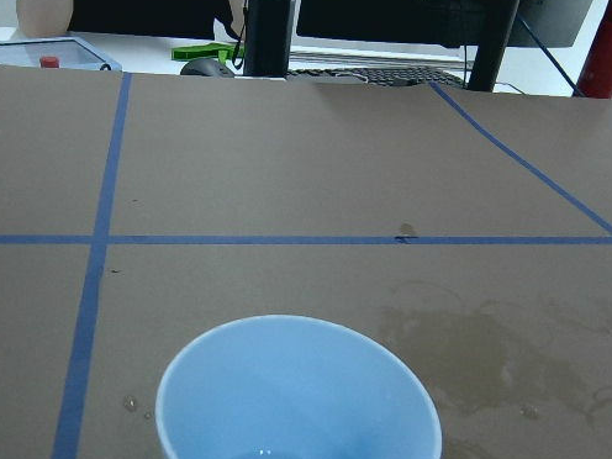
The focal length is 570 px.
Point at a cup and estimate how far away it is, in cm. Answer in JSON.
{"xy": [300, 434], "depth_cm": 21.0}
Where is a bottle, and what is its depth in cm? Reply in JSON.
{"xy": [267, 12], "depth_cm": 83.5}
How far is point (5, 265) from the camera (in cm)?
34.2
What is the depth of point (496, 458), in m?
0.256
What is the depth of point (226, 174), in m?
0.481
